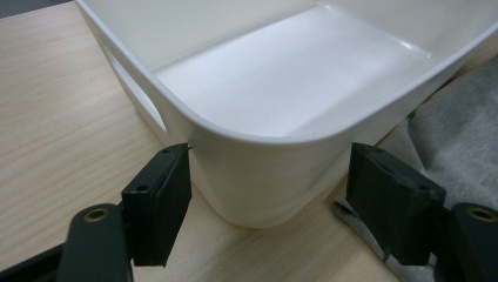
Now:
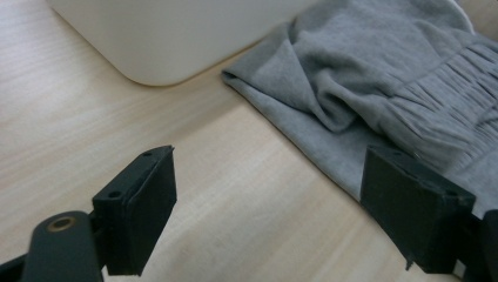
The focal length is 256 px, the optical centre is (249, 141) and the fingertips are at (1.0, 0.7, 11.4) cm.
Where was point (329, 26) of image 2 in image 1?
[466, 135]
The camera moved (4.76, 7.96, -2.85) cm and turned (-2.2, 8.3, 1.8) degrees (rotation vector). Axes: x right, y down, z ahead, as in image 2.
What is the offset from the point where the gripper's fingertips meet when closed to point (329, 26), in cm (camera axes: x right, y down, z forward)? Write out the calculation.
Match in image 1: (466, 135)
Lens distortion: small
With the camera's turn undone = (466, 135) rotated by (2.2, -8.3, -1.8) degrees = (409, 121)
Disparity in y = 121 - 26 = 95 px
Pixels from centre = 121 - 141 = -20 px
Depth = (focal length * move down - pixels from centre * move ahead) / disparity = (256 * 7.96 - (-20) * (-2.85)) / 95 = (2037.76 - 57) / 95 = 1980.76 / 95 = 20.9 cm
Right of the camera = (x - centre x) * depth / focal length = (329 - 249) * 20.9 / 256 = 6.5 cm
Down from the camera = (y - centre y) * depth / focal length = (26 - 141) * 20.9 / 256 = -9.4 cm
Offset = (right, down, depth) - fingertips = (6.5, -9.4, 20.9) - (1.0, 0.7, 11.4) = (5.5, -10.1, 9.5) cm
Between the fingers? no
